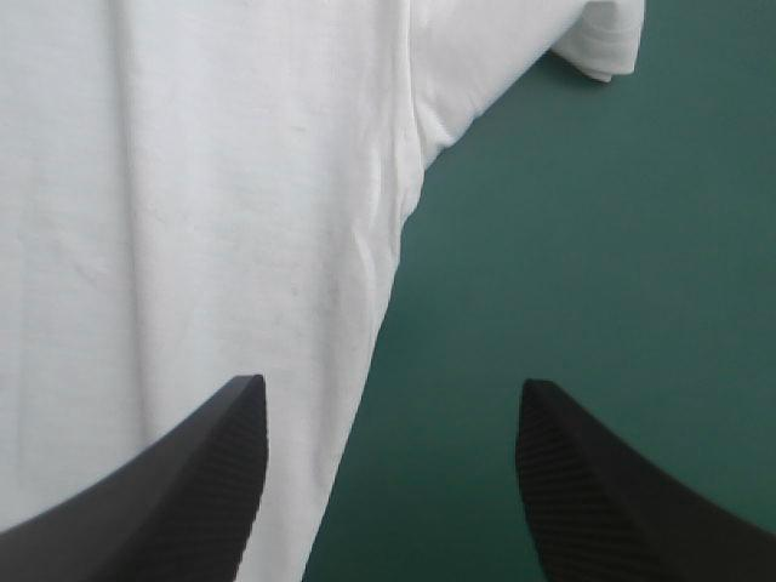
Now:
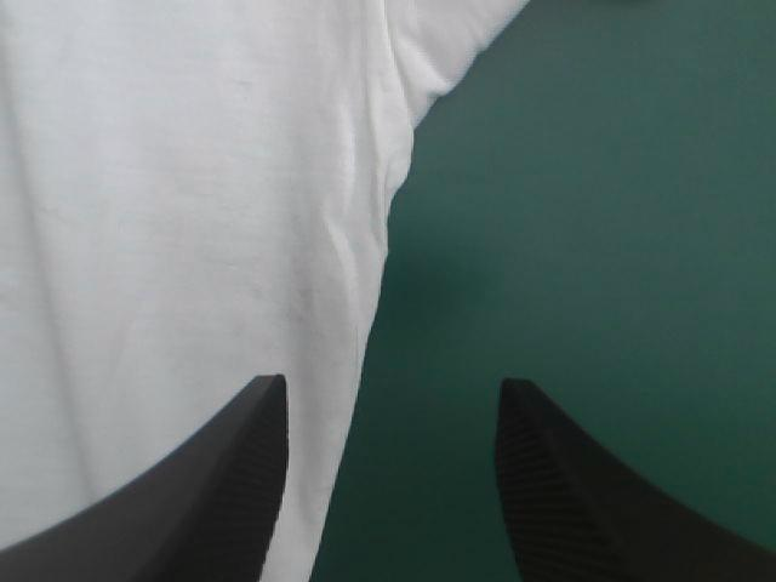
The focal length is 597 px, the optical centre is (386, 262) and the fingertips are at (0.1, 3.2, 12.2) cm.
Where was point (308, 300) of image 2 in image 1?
[335, 297]
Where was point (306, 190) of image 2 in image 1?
[340, 212]
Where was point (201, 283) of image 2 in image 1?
[252, 280]
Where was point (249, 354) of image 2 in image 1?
[283, 340]
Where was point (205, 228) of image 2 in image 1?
[259, 237]
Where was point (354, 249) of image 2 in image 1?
[375, 257]
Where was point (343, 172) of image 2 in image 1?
[370, 198]
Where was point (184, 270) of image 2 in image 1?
[240, 269]
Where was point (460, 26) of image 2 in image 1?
[464, 97]
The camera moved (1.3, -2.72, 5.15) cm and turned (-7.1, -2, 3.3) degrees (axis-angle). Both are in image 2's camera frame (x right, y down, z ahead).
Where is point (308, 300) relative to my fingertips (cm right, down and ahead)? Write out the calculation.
Same point in image 1: (335, 297)
Lens distortion: small
Without the rotation = (335, 297) rotated by (7.1, 2, -3.3) degrees = (356, 225)
Parallax in y = 225 - 300 = -75 px
Pixels from centre = 225 - 262 = -37 px
Depth = (focal length * move down - pixels from centre * move ahead) / parallax = (597 * (-2.72) - (-37) * 5.15) / (-75) = (-1623.84 - (-190.55)) / (-75) = -1433.29 / (-75) = 19.1 cm
Right of the camera = (x - centre x) * depth / focal length = (308 - 386) * 19.1 / 597 = -2.5 cm
Down from the camera = (y - centre y) * depth / focal length = (300 - 262) * 19.1 / 597 = 1.2 cm
From the fingertips = (right, down, depth) - fingertips = (-2.5, 1.2, 19.1) - (0.1, 3.2, 12.2) = (-2.6, -2.0, 6.9) cm
Would closing now pinch that exact spot? no
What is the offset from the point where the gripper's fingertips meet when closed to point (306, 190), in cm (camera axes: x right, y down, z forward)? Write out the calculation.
Same point in image 1: (340, 212)
Lens distortion: small
Without the rotation = (340, 212) rotated by (7.1, 2, -3.3) degrees = (355, 139)
Parallax in y = 139 - 190 = -51 px
Pixels from centre = 139 - 262 = -123 px
Depth = (focal length * move down - pixels from centre * move ahead) / parallax = (597 * (-2.72) - (-123) * 5.15) / (-51) = (-1623.84 - (-633.45)) / (-51) = -990.39 / (-51) = 19.4 cm
Right of the camera = (x - centre x) * depth / focal length = (306 - 386) * 19.4 / 597 = -2.6 cm
Down from the camera = (y - centre y) * depth / focal length = (190 - 262) * 19.4 / 597 = -2.3 cm
From the fingertips = (right, down, depth) - fingertips = (-2.6, -2.3, 19.4) - (0.1, 3.2, 12.2) = (-2.7, -5.5, 7.2) cm
Would closing now pinch that exact spot? no
